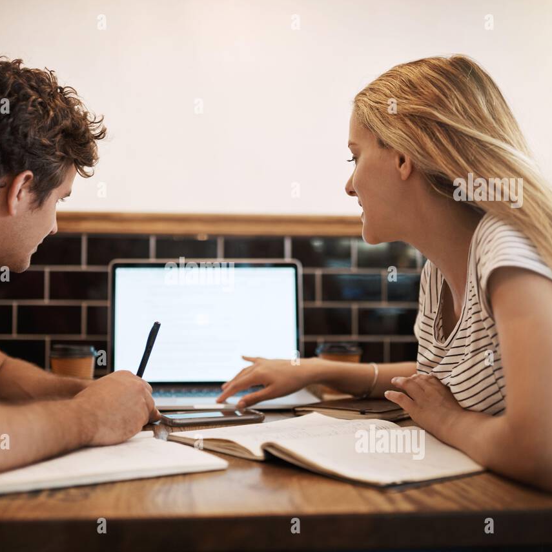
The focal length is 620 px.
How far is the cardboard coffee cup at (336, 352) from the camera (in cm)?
150.0
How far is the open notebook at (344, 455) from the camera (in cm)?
75.5
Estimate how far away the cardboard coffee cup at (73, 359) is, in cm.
143.9
